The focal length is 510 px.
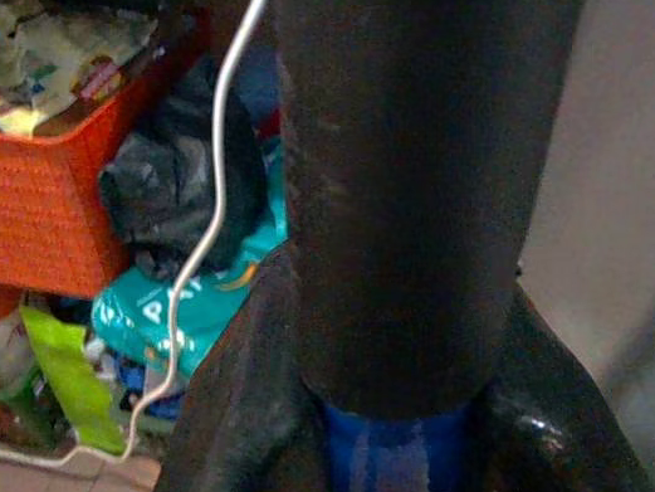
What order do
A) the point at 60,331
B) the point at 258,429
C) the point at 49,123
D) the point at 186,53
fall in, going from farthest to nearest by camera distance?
the point at 60,331, the point at 186,53, the point at 49,123, the point at 258,429

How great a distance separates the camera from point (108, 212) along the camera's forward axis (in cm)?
46.5

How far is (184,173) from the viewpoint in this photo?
0.466m

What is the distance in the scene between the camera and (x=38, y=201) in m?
0.443

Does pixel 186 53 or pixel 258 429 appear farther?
pixel 186 53

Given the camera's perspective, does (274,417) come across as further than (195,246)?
No

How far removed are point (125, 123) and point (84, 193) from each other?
0.244 feet

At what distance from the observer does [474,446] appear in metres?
0.064

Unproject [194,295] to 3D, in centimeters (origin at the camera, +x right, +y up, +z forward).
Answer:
(-13.6, -5.0, 52.7)

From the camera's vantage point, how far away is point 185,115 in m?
0.489

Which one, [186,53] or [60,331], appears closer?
[186,53]

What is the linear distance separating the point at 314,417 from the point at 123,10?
628 mm

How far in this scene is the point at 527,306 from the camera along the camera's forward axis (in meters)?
0.071

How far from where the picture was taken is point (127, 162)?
0.443m

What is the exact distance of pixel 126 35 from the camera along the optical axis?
0.537 metres

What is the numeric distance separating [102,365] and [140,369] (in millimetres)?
52

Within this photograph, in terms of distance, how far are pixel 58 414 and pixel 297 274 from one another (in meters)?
0.919

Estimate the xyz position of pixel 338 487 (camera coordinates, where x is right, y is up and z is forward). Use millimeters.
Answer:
(1, -31, 68)

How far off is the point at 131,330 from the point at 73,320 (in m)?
0.208

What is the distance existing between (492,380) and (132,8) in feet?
2.113

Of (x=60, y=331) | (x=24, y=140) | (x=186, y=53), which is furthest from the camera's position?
(x=60, y=331)

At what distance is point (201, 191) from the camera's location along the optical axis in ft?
1.529

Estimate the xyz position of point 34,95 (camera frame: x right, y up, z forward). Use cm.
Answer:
(-28.0, 14.4, 48.2)
